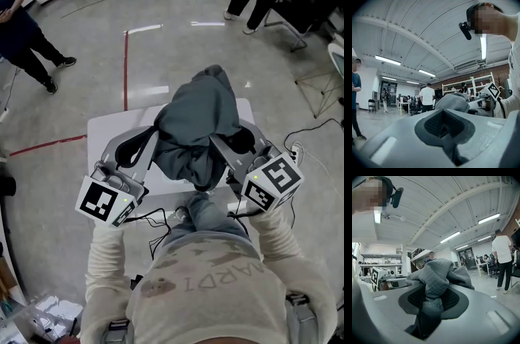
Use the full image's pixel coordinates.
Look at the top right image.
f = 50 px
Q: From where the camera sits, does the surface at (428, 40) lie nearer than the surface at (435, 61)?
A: Yes
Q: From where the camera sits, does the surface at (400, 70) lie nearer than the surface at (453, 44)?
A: No
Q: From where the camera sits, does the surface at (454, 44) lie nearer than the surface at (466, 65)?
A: Yes
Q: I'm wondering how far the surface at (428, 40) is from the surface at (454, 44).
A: 0.95m
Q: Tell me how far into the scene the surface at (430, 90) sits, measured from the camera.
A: 1.88m
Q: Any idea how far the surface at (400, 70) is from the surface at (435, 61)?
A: 2.72m
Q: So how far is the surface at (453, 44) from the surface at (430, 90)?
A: 2.00m
